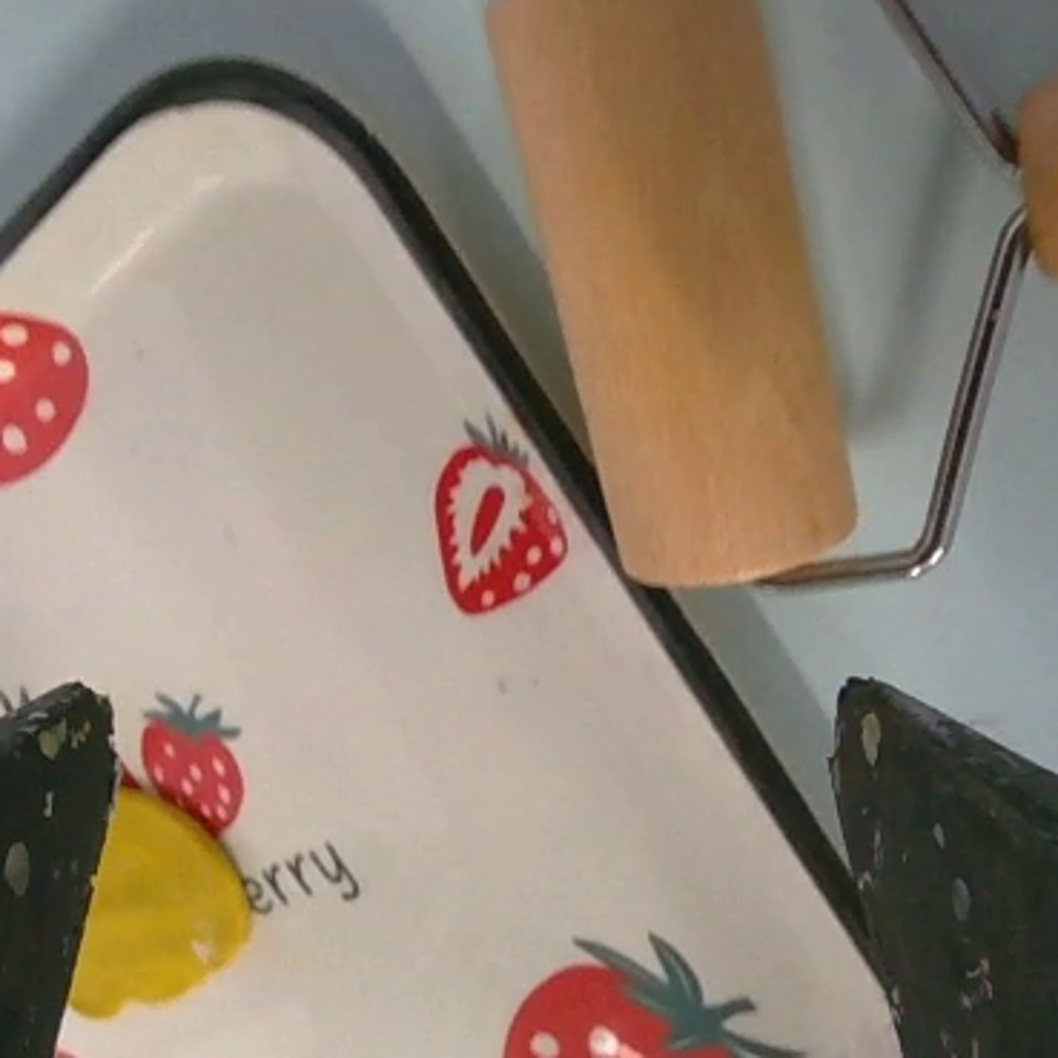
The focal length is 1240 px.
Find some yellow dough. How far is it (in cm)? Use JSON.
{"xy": [173, 918], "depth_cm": 33.9}
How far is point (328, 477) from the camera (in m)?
0.263
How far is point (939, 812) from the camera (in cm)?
11.6
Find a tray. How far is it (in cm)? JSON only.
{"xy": [199, 480], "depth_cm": 27.9}
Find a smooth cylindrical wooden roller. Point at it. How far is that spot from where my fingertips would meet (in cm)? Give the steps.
Where the fingertips would meet: at (470, 707), depth ≈ 14.9 cm
Smooth cylindrical wooden roller: at (629, 50), depth ≈ 17.0 cm
Forward = object depth − fingertip depth = 17.0 − 14.9 = 2.1 cm
Right of the fingertips ≈ 2.2 cm
Down from the fingertips ≈ -8.9 cm
Distance = √(forward² + right² + down²) = √(2.1² + 2.2² + (-8.9)²) = 9.4 cm
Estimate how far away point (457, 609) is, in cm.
26.2
